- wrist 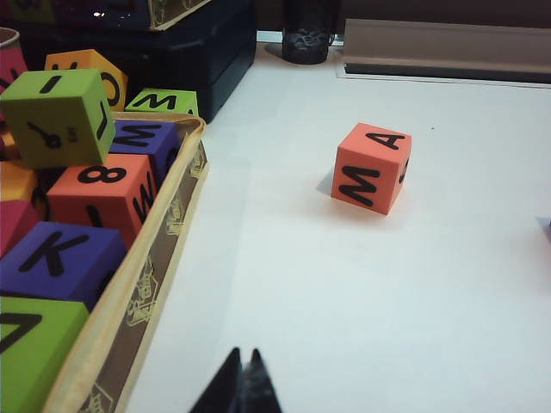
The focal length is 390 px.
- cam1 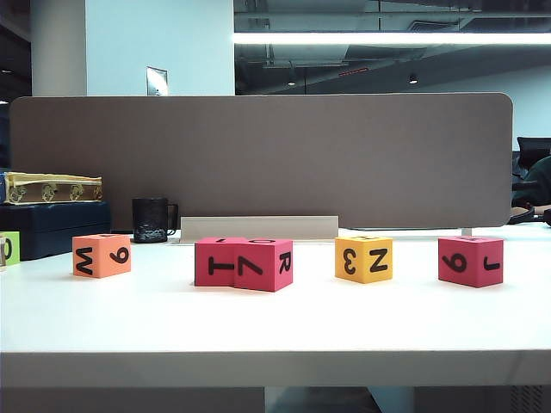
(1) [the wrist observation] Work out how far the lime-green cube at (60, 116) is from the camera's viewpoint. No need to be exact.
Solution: 0.25 m
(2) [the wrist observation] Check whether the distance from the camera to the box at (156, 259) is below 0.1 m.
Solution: No
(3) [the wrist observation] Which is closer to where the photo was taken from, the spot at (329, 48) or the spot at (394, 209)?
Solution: The spot at (394, 209)
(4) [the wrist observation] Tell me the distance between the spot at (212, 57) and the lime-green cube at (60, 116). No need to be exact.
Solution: 0.20 m
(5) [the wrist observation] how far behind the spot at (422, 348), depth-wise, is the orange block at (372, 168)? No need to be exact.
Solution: 0.08 m
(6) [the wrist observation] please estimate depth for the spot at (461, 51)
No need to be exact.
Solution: 0.63 m
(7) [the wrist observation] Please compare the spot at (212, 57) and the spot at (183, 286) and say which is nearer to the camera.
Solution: The spot at (183, 286)
